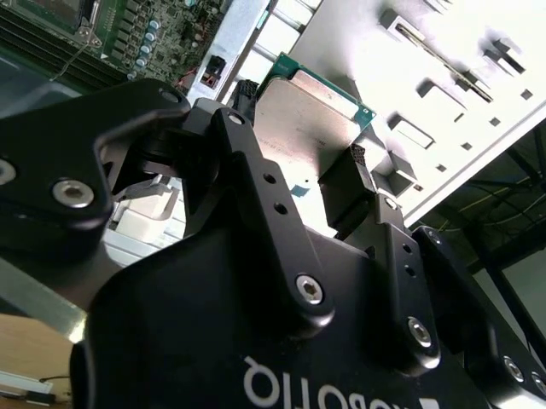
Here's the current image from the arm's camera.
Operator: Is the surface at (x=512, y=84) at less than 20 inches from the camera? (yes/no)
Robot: Yes
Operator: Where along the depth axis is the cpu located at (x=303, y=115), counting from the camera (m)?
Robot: 0.148 meters
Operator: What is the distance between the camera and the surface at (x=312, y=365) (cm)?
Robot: 6.6 centimeters
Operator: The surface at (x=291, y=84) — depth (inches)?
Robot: 5.6 inches
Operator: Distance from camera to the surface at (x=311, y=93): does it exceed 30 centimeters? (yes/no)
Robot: No
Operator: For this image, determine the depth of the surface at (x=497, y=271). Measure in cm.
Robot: 139.8 centimeters
